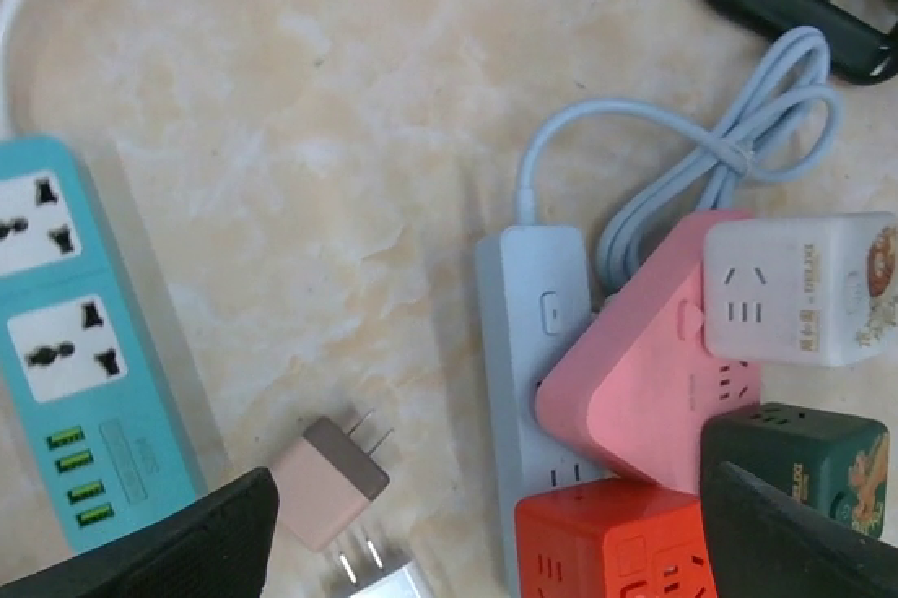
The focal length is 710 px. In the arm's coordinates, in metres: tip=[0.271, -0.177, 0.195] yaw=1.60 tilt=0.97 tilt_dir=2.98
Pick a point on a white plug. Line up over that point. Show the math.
White plug: pixel (804, 285)
Going straight down, the gripper lands at: (386, 461)
Gap right in the image ≈ 0.136 m
Gap up in the image ≈ 0.066 m
Image right, in the arm's axes = (cos(yaw), sin(yaw)) = (cos(1.60), sin(1.60)) = (-0.029, 1.000)
Image up, in the arm's axes = (-sin(yaw), cos(yaw)) = (-1.000, -0.029)
Move = gap right × image right + gap up × image up = 0.136 × (-0.029, 1.000) + 0.066 × (-1.000, -0.029) = (-0.070, 0.134) m
Goal = tip + move = (0.271, -0.177) + (-0.070, 0.134) = (0.201, -0.043) m
Length of the move = √((-0.070)² + 0.134²) = 0.151 m
Lined up already (within 0.02 m)? 0.151 ≥ 0.02, so no
